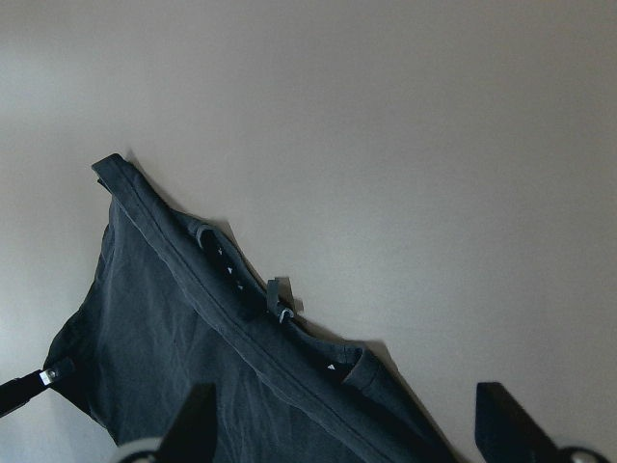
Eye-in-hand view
please estimate depth for the surface at (x=419, y=112)
In metres, please.

0.280 meters

Judge whether the surface at (x=116, y=255) lies more than 0.7 meters away from the camera.

No

Checking: how far is the surface at (x=458, y=147) from my camera right now? In metres, please.

0.265 meters

Could you estimate how much farther the surface at (x=198, y=69) is from the camera than the surface at (x=498, y=129)? In metres, please.

0.163 meters

Find the depth of the surface at (x=147, y=362). In metres, please.

0.445 meters

